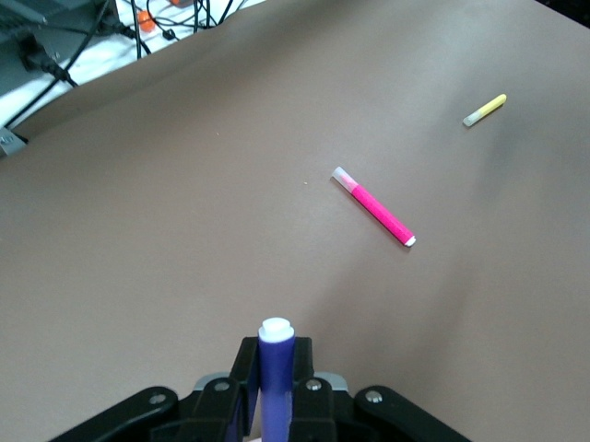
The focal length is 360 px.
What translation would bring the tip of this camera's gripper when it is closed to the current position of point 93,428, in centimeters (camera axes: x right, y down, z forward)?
(-4.5, -0.7, -6.8)

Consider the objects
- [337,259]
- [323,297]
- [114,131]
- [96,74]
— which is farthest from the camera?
[96,74]

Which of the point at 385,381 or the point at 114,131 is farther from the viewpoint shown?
the point at 114,131

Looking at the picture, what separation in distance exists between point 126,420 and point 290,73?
0.56 m

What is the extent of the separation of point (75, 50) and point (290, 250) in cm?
43.0

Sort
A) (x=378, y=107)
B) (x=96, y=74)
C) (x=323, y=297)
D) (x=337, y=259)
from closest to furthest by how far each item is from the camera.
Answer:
(x=323, y=297) < (x=337, y=259) < (x=96, y=74) < (x=378, y=107)

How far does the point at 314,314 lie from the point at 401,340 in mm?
94

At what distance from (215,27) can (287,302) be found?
0.49m

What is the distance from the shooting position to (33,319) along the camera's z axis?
307 mm

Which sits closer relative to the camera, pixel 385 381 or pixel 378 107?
pixel 385 381

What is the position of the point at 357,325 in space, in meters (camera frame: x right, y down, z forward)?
(0.061, 0.103, 0.367)

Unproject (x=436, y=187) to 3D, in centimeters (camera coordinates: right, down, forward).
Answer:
(19.5, -5.3, 50.1)

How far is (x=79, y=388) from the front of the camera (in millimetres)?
287

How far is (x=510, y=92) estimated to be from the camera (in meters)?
0.69

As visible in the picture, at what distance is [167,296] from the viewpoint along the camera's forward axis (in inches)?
13.47

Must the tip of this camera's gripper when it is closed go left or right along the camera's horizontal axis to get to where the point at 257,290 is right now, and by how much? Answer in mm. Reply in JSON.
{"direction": "left", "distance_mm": 31}

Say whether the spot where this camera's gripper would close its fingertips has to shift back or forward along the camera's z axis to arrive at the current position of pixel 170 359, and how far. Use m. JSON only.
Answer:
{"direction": "forward", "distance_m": 0.149}

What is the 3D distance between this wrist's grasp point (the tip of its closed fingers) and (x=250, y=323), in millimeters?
187

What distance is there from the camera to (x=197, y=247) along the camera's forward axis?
14.82 inches

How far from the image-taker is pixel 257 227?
40.4 centimetres

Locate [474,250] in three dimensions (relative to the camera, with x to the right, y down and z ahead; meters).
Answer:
(0.225, 0.033, 0.453)

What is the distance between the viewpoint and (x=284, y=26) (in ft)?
2.11

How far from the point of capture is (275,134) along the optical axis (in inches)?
19.28

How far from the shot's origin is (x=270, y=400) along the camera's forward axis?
5.89 inches

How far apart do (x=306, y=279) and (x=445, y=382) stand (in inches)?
6.80

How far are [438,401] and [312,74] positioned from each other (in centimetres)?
49.5
